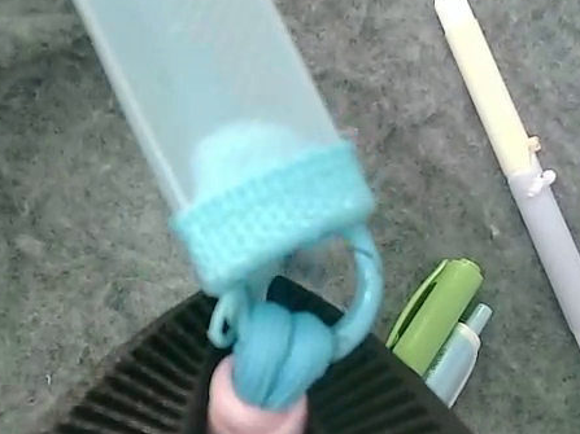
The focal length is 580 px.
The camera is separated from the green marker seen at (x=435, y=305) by 7.3 inches.
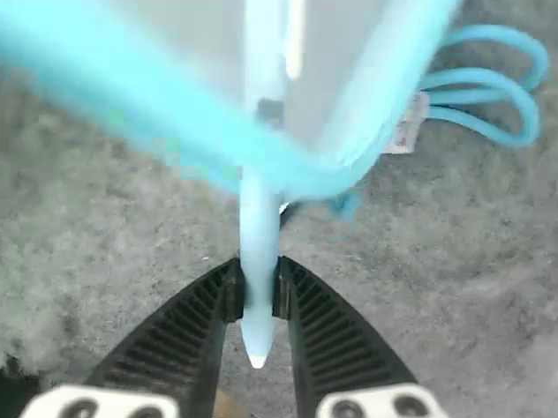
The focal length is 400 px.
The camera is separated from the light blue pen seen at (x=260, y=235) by 4.9 inches.
